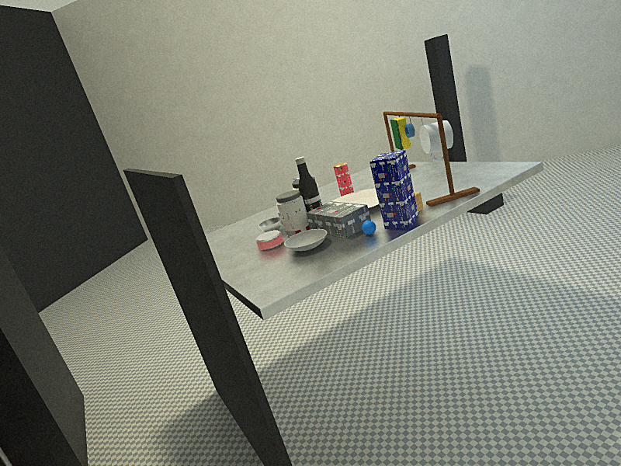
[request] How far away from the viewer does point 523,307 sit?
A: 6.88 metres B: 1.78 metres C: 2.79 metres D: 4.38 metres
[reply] B
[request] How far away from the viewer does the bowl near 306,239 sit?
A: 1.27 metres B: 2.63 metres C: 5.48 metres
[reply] A
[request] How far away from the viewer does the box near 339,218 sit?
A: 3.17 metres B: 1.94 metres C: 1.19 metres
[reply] C
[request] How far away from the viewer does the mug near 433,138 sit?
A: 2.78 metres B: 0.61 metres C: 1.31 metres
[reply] C
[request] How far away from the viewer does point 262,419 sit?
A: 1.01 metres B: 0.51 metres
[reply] A
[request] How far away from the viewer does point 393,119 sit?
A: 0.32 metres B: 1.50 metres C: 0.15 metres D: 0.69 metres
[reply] B
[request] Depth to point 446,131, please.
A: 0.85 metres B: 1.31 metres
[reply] B
